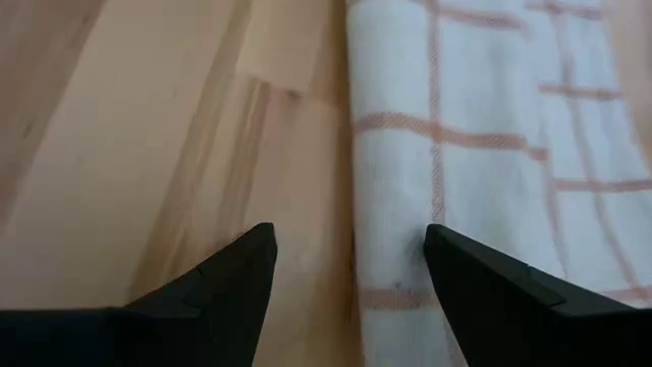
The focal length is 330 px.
<question>How far does the spot at pixel (310, 184) lie from the point of view of this shot (inches)? Use a full sentence.</question>
<answer>Relative to the camera, the spot at pixel (310, 184) sits at a depth of 5 inches.</answer>
<question>How far into the scene is the spot at pixel (183, 93), counting from the camera (inches)? Use a full sentence.</question>
<answer>The spot at pixel (183, 93) is at a depth of 4 inches.</answer>
<question>Which is nearest the camera out of the spot at pixel (148, 106) and the spot at pixel (420, 30)? Use a full sentence.</question>
<answer>Comparing how far the spot at pixel (148, 106) and the spot at pixel (420, 30) are from the camera, the nearer is the spot at pixel (148, 106).</answer>
<question>Looking at this photo, what's the depth of the spot at pixel (439, 129) (inches)? Use a full sentence.</question>
<answer>Measured from the camera, the spot at pixel (439, 129) is 5 inches away.</answer>
<question>Depth reading at the spot at pixel (109, 281) (inches)? Use a full sentence.</question>
<answer>The distance between the lens and the spot at pixel (109, 281) is 4 inches.</answer>
